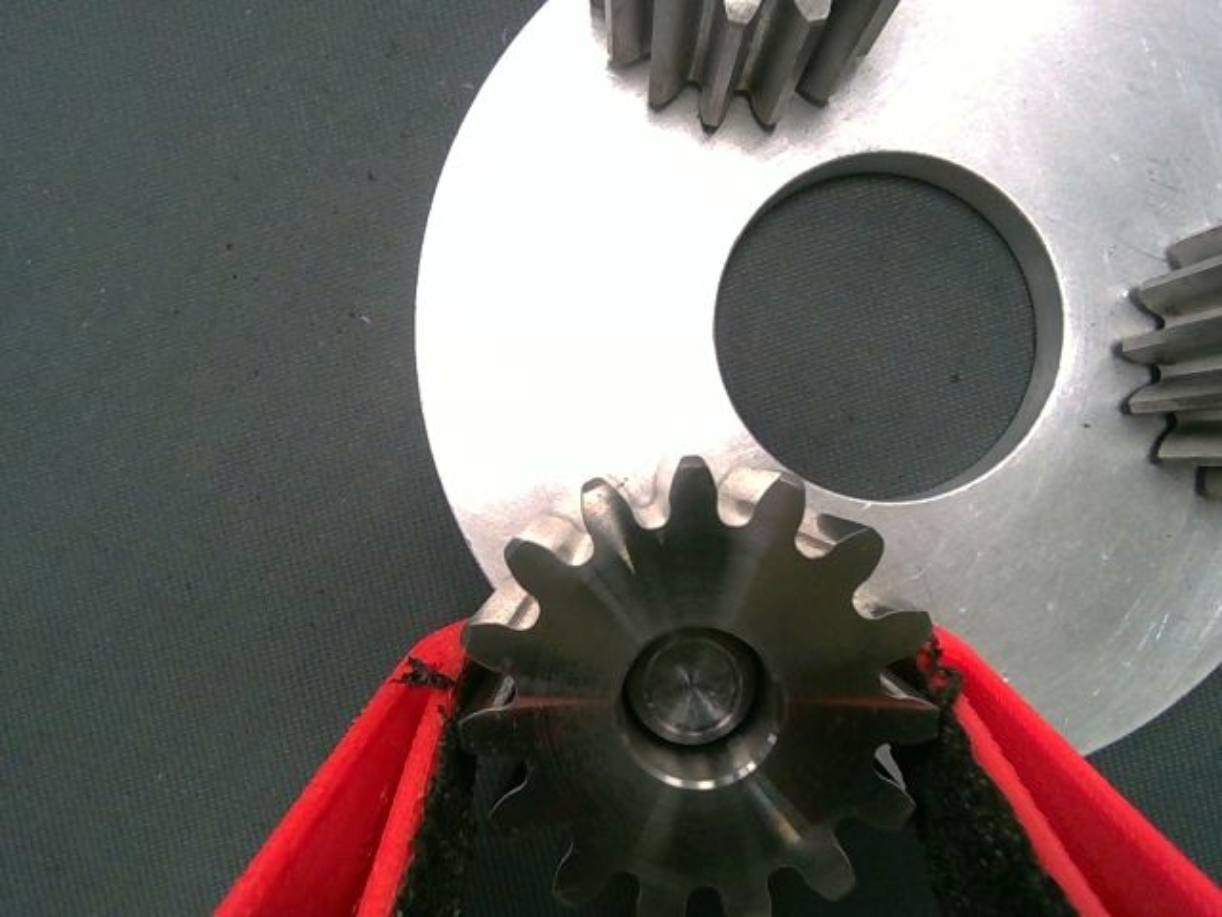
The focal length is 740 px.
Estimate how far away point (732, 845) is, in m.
0.073
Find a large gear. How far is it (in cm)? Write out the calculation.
Position in the image: (697, 717)
Edge pixels: (489, 687), (905, 687)
Size in pixels = 905 - 489 = 416 px
True size: about 4.3 cm
Depth = focal length * true size / size in pixels = 740 * 4.3 / 416 = 7.6 cm
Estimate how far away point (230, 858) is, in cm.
11.7
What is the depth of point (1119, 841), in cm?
6.0
